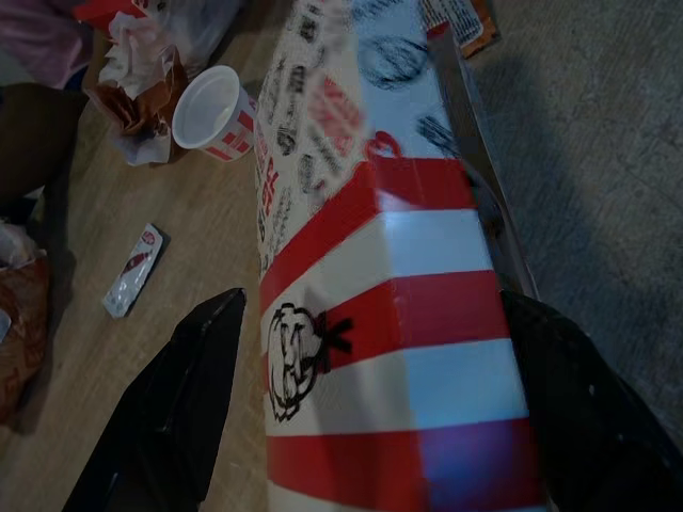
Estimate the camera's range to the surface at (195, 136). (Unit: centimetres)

33.6 centimetres

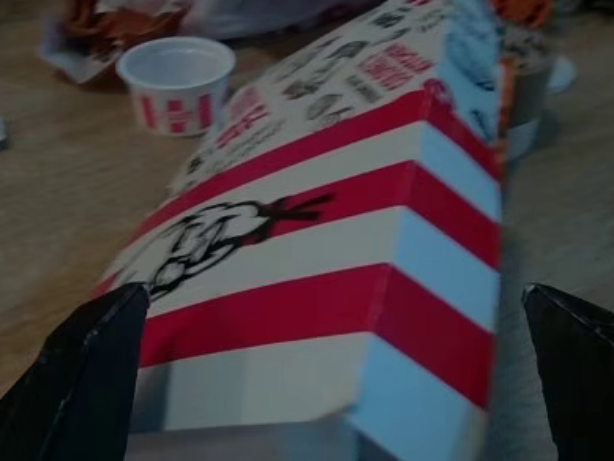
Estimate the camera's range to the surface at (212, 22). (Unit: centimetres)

47.1 centimetres

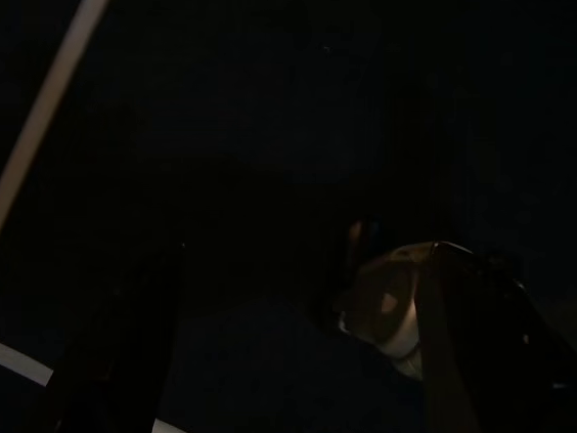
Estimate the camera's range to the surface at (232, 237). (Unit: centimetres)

63.5 centimetres

